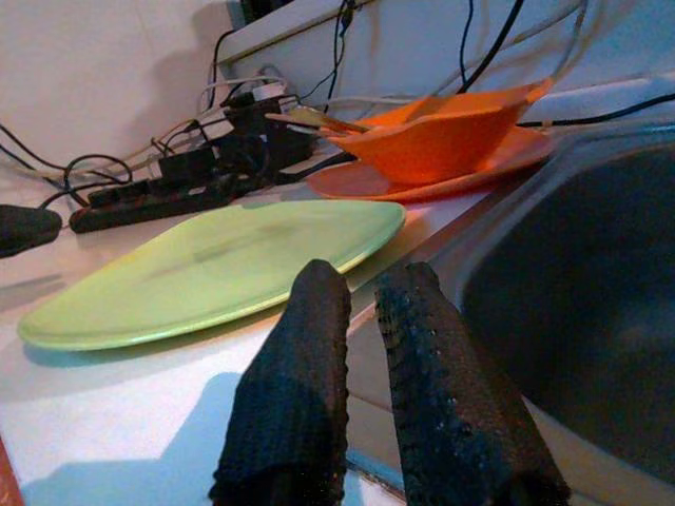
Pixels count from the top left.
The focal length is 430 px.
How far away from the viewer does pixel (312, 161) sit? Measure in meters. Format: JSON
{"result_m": 0.629}
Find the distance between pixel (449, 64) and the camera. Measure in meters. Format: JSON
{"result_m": 0.526}
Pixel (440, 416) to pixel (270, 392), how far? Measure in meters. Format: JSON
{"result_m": 0.025}
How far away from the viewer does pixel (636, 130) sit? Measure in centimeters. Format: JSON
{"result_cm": 37.1}
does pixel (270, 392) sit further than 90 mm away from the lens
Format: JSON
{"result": false}
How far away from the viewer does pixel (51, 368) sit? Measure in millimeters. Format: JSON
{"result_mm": 222}
